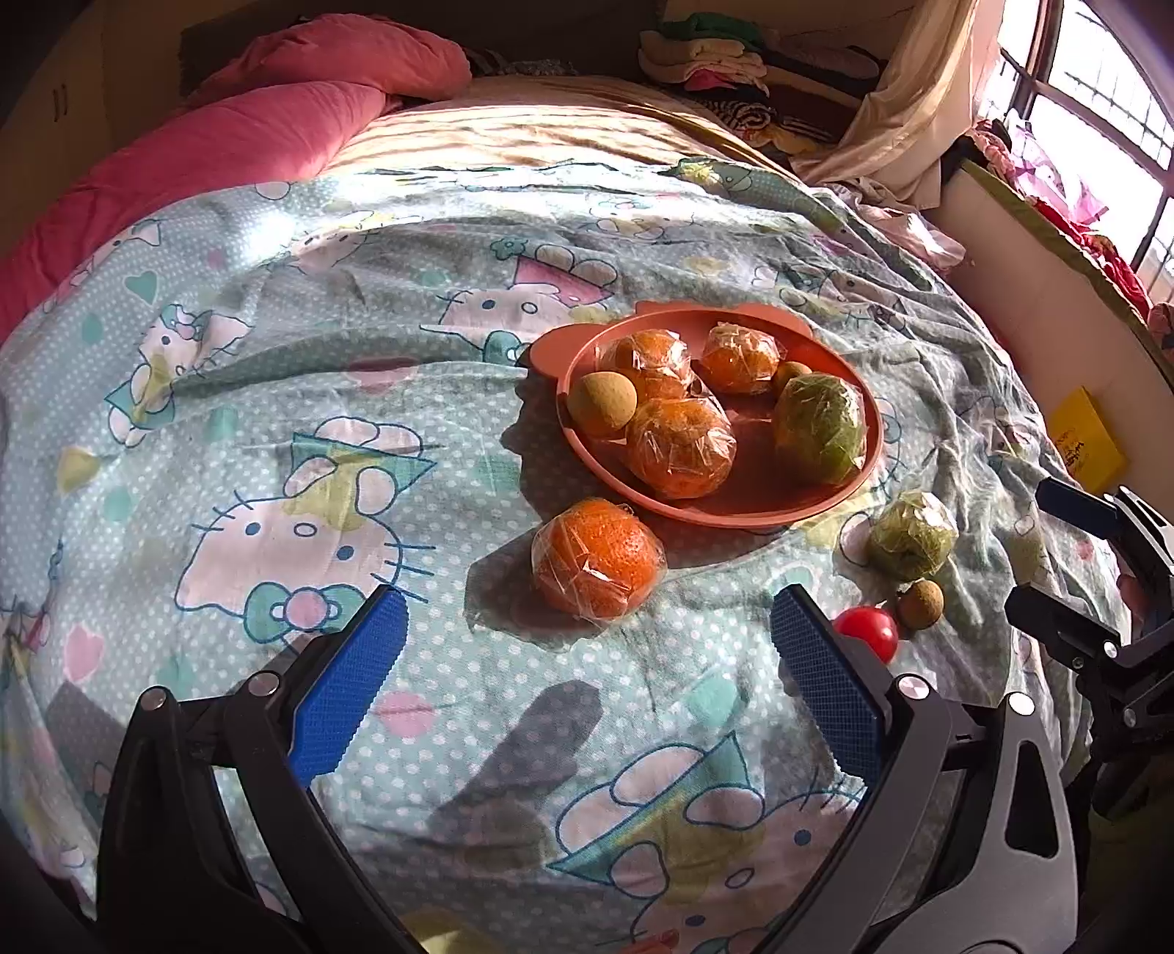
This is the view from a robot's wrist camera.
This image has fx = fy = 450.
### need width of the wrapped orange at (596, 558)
3.8 cm

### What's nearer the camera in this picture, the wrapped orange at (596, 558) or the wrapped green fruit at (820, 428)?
the wrapped orange

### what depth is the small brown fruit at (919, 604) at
15.2 cm

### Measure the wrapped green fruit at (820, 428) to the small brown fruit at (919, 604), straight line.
9.3 cm

